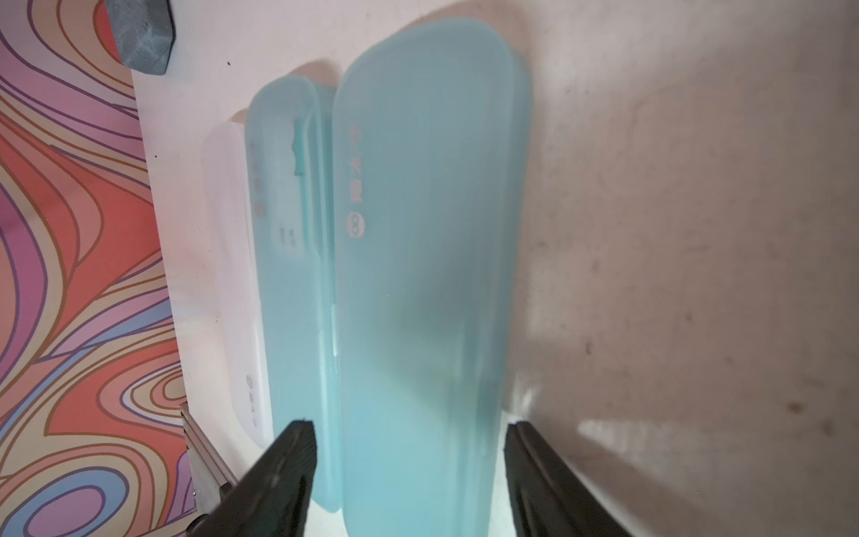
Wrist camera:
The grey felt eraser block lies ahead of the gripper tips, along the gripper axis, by 254 mm.
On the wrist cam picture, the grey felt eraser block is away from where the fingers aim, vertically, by 149 mm up.
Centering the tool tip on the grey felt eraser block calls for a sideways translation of 238 mm left.
